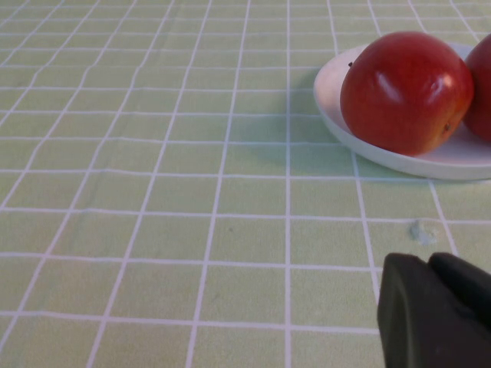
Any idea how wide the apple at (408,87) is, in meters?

Around 0.080 m across.

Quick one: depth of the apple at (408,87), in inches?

Roughly 11.2 in from the viewpoint.

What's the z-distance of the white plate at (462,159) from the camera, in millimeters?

The depth is 327 mm.

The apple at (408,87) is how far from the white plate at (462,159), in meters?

Roughly 0.079 m in a straight line.

